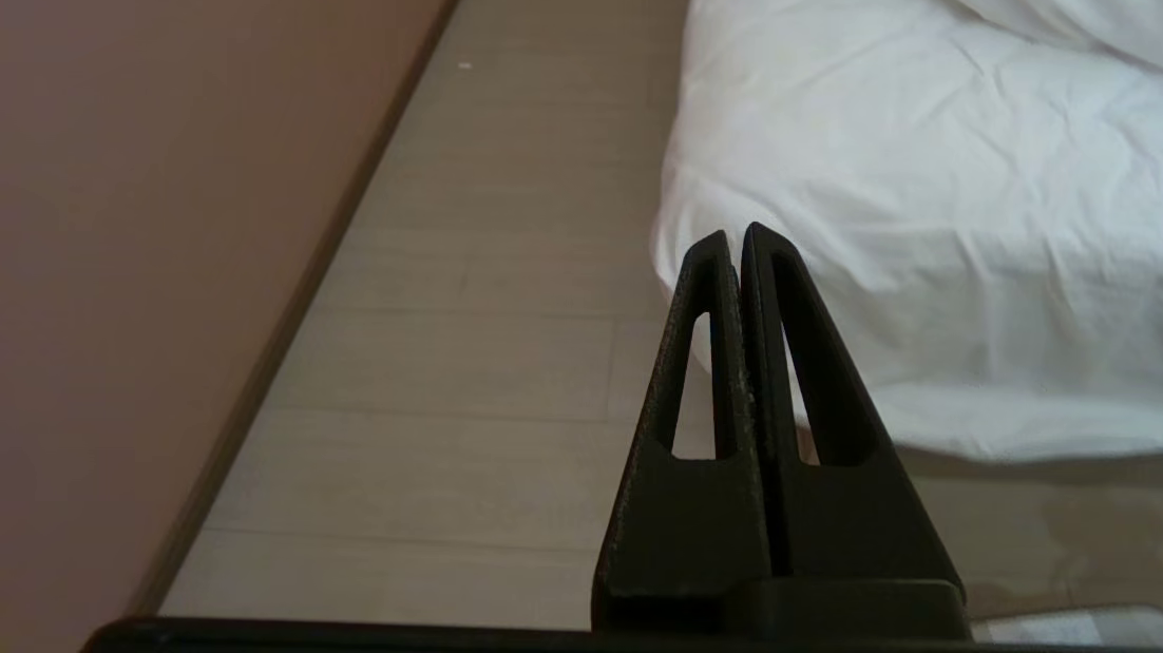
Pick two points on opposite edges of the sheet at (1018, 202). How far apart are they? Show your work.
True size ~ 41.1 cm
Edges: (921, 447), (1078, 52)
Apparent size = sqrt((1078 - 921)**2 + (447 - 52)**2) = 425 px
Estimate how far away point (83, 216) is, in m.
0.807
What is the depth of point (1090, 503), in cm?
95.7
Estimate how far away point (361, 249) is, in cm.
130.5
